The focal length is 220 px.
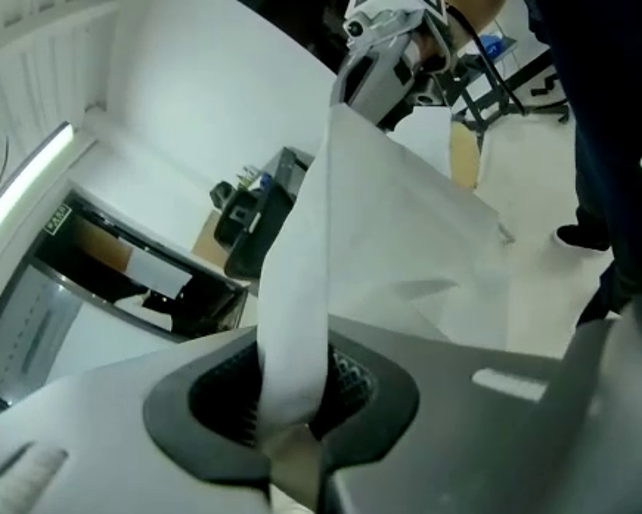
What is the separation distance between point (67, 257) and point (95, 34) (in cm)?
235.0

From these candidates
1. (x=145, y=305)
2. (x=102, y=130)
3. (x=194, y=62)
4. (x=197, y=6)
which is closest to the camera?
(x=197, y=6)

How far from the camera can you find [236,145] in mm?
1840

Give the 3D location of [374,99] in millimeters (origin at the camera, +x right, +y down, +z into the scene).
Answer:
(49, -125, 156)

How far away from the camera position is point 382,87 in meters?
0.15

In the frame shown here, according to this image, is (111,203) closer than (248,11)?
No

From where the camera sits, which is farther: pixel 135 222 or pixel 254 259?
pixel 135 222

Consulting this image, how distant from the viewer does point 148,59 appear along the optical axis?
3.278 feet

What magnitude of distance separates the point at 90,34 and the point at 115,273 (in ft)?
8.21

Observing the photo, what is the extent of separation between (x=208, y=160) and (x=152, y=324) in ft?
6.47

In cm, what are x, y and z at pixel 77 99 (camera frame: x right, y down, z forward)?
(-234.4, -142.2, 99.3)

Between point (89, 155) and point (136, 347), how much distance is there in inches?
88.29

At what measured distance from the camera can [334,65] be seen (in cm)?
86.4

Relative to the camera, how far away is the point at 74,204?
1540 millimetres

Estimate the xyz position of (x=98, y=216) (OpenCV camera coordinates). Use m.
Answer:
(-2.572, -0.334, 1.788)

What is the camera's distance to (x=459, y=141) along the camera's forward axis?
0.67 meters

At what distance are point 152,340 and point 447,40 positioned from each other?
115.63 inches

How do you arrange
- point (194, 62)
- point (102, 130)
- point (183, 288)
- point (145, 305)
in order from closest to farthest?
point (194, 62) → point (102, 130) → point (145, 305) → point (183, 288)

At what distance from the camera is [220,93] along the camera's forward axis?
4.429 feet

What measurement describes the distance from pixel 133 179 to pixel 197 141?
94.5 cm

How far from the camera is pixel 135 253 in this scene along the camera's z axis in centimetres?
210.9

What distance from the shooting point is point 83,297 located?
5.107 feet

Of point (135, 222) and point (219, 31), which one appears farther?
point (135, 222)
